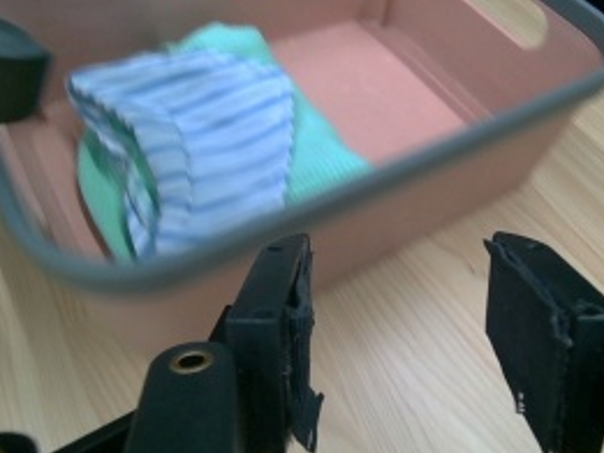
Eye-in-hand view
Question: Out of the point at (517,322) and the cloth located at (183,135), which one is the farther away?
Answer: The cloth located at (183,135).

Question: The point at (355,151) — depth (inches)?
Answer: 11.6 inches.

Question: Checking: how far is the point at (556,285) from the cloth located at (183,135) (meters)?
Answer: 0.207 meters.

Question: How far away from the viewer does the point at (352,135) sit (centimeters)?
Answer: 30.7 centimeters.

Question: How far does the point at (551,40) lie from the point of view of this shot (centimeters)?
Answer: 26.3 centimeters.

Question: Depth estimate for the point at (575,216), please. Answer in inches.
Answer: 11.0 inches.

